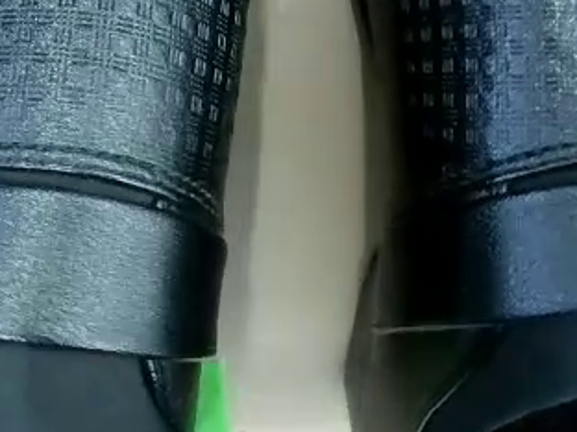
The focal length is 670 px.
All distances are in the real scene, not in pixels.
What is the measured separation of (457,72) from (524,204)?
26 mm

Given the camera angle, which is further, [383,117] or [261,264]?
[261,264]

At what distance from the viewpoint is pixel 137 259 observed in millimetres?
95

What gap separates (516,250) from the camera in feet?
0.351

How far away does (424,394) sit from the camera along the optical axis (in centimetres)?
12.6

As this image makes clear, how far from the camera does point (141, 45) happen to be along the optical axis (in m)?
0.096

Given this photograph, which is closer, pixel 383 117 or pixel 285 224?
pixel 383 117

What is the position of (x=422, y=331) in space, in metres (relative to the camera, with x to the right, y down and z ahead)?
(0.027, 0.022, 0.129)

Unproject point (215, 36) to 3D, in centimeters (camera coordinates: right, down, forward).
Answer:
(-1.1, -2.9, 10.5)

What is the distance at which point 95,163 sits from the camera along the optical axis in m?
0.092

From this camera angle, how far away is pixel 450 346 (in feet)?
0.399

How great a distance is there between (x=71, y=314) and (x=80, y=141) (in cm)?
2.5

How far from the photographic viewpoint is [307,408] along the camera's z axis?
0.232 meters

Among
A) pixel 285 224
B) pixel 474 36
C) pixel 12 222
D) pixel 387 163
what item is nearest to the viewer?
pixel 12 222

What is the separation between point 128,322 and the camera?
94mm

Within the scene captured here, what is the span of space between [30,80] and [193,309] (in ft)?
0.142

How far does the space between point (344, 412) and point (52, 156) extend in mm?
174

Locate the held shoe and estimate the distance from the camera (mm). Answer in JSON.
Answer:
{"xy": [49, 36], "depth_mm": 91}
